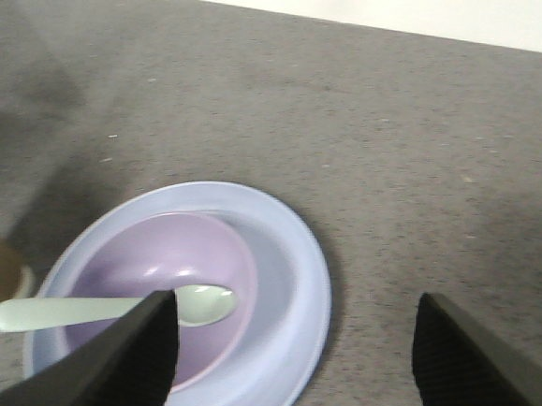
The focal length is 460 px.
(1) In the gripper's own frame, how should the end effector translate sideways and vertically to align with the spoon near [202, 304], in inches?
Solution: 2.9 in left; 5.0 in down.
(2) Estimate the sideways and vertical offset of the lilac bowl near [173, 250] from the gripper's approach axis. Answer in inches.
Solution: 3.9 in left; 3.8 in down.
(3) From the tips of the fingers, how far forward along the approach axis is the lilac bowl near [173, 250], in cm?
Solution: 23.8 cm.
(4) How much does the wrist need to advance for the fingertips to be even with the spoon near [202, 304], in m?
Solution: 0.206 m.
